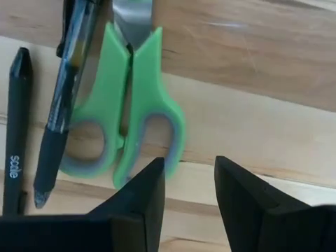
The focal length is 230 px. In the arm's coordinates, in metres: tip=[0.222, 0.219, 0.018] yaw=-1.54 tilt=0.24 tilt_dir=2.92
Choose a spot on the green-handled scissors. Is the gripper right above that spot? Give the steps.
Green-handled scissors: pixel (141, 94)
Spot straight below the gripper: (187, 138)
Gap right in the picture: about -0.024 m
Gap up in the picture: about 0.027 m
Picture right, in the arm's axes = (cos(yaw), sin(yaw)) = (cos(-1.54), sin(-1.54)) = (0.031, -1.000)
Picture up, in the arm's axes = (-sin(yaw), cos(yaw)) = (1.000, 0.031)
Move = gap right * picture right + gap up * picture up = -0.024 * (0.031, -1.000) + 0.027 * (1.000, 0.031) = (0.026, 0.025) m
Target = tip + move = (0.222, 0.219) + (0.026, 0.025) = (0.248, 0.244) m
Length of the move = sqrt(0.026^2 + 0.025^2) = 0.036 m
Lined up (within 0.02 m)? 0.036 >= 0.02, so no
